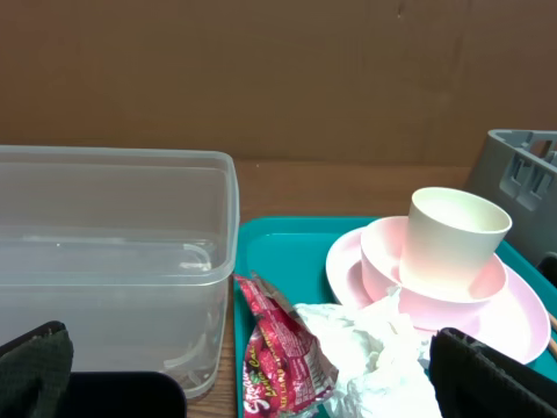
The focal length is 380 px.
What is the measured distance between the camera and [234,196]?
0.286m

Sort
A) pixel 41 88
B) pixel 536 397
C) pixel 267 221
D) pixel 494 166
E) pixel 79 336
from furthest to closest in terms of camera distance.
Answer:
pixel 41 88 > pixel 494 166 > pixel 267 221 > pixel 79 336 > pixel 536 397

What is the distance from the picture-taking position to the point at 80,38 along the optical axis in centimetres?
50.8

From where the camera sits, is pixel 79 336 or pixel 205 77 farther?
pixel 205 77

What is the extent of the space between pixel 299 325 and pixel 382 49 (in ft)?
1.458

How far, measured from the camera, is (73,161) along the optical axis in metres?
0.365

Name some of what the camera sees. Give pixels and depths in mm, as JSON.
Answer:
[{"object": "plain brown cardboard wall", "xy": [228, 70], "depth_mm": 548}]

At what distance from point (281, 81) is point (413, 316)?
0.391 meters

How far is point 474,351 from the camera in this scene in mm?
83

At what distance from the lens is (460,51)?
1.854 feet

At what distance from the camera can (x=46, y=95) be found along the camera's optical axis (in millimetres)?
543

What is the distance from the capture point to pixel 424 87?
0.587 m

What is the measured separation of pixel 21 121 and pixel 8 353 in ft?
2.044

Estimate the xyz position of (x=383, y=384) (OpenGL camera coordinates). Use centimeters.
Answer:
(5.7, -9.6, -21.0)

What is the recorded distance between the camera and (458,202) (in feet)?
1.118

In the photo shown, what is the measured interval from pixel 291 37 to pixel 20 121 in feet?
1.426

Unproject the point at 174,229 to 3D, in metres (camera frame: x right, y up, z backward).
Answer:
(-0.111, -0.022, -0.394)

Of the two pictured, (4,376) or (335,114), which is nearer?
(4,376)
